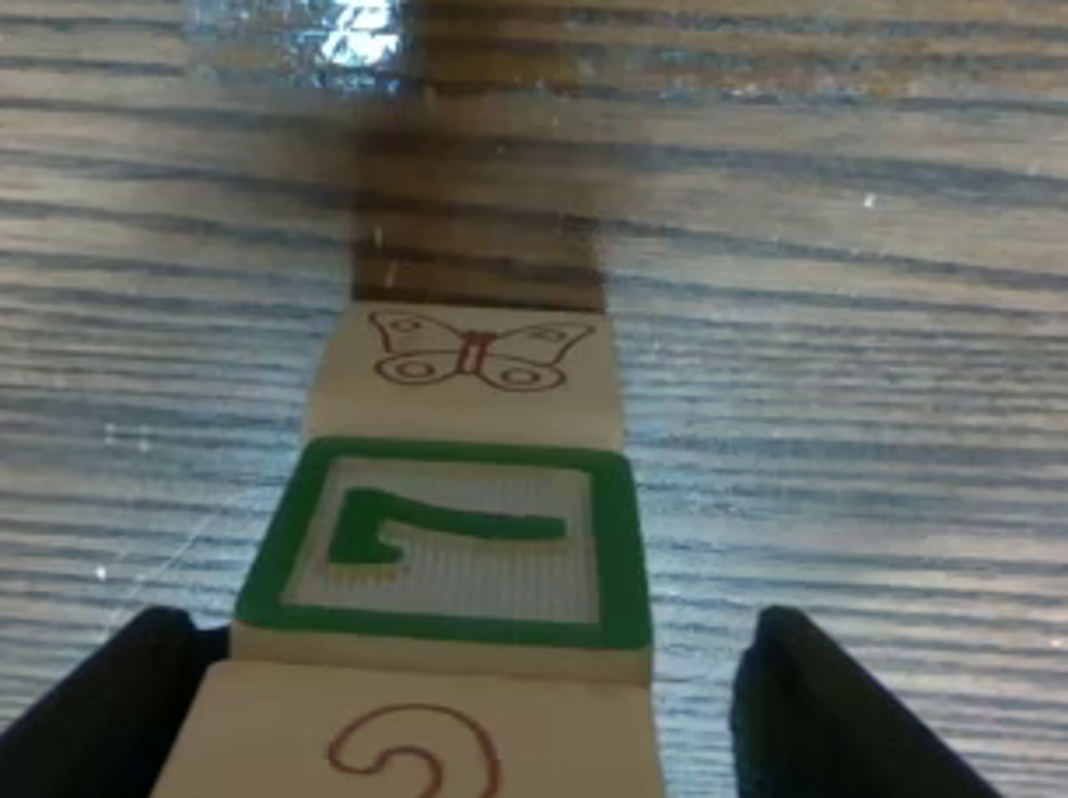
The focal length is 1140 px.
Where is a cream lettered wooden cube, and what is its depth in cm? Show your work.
Position in the image: (358, 782)
Edges: (159, 780), (660, 780)
Span in the image = 660 - 159 = 501 px
Real span ≈ 3.0 cm
Distance from the camera = focal length · real span / span in the image = 1140 · 3.0 / 501 = 6.8 cm
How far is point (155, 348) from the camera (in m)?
0.137
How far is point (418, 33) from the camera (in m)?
0.124
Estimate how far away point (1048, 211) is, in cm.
12.7
